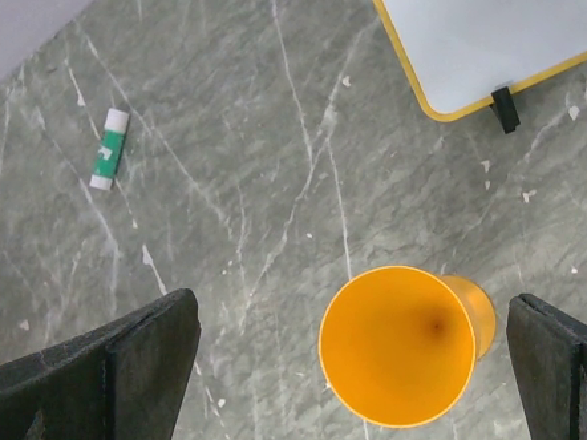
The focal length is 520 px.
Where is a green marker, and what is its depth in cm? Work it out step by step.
Pixel: (116, 118)
Edges: (99, 189), (120, 110)
Size in pixels = √((120 - 99)² + (189 - 110)²) = 82 px
Real size ≈ 8.2 cm
Depth = focal length × real size / size in pixels = 520 × 8.2 / 82 = 52.0 cm
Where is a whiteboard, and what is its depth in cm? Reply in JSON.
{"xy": [488, 8], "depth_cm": 36.7}
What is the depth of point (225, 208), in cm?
49.6
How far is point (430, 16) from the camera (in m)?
0.372
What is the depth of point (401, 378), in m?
0.316
